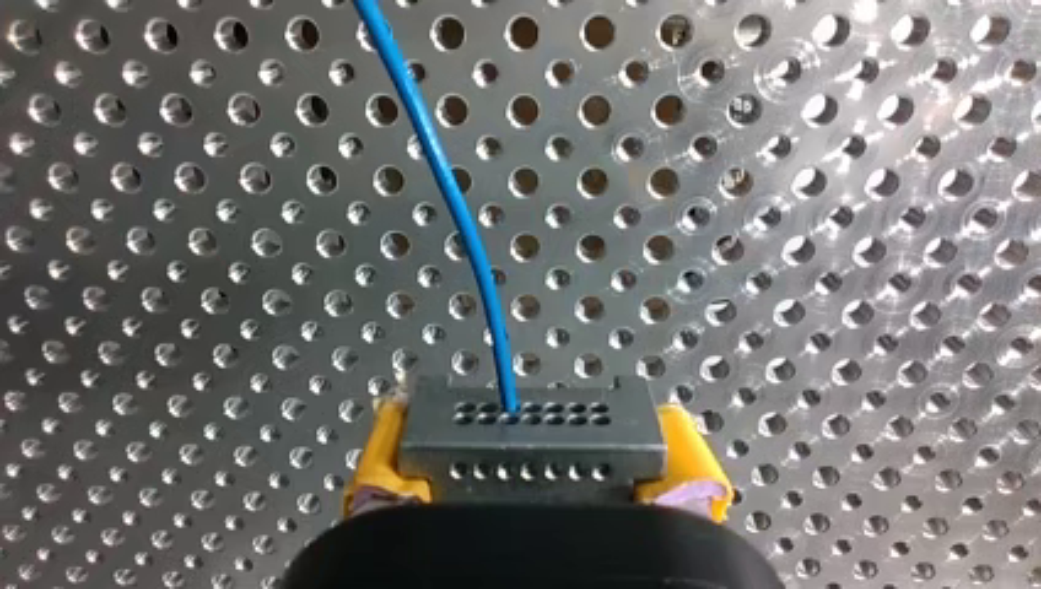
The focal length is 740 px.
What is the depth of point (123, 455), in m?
0.27
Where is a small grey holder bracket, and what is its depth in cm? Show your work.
Pixel: (568, 450)
Edge pixels: (401, 440), (661, 440)
Apparent size = 661 − 401 = 260 px
True size ≈ 4.0 cm
Depth = focal length × true size ÷ apparent size = 740 × 4.0 ÷ 260 = 11.4 cm
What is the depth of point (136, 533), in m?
0.28
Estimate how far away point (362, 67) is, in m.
0.20
